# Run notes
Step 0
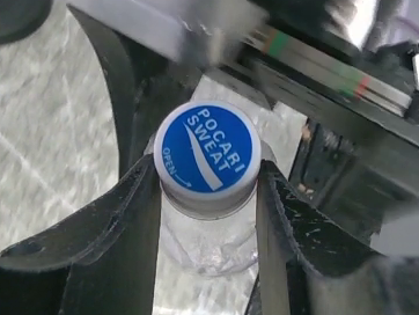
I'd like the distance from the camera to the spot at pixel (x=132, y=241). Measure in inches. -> 4.0
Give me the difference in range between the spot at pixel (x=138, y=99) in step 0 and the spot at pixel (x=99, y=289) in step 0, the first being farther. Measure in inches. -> 3.6
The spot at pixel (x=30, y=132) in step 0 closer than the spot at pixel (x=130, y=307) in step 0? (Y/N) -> N
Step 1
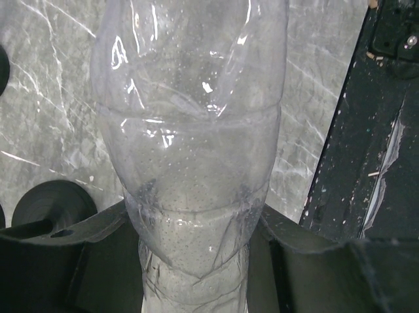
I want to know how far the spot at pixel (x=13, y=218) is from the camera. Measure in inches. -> 12.5
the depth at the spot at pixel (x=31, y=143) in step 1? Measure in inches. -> 13.3
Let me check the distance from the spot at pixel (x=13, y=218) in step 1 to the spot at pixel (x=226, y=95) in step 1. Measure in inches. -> 14.2
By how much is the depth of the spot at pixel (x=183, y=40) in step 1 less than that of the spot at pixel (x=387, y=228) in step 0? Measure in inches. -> 18.2
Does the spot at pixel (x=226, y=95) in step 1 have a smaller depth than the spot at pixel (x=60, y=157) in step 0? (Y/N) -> Y
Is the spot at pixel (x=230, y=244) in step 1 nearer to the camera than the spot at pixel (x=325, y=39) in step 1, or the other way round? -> spot at pixel (x=230, y=244) in step 1
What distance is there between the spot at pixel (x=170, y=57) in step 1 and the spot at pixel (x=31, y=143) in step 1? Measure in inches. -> 13.9
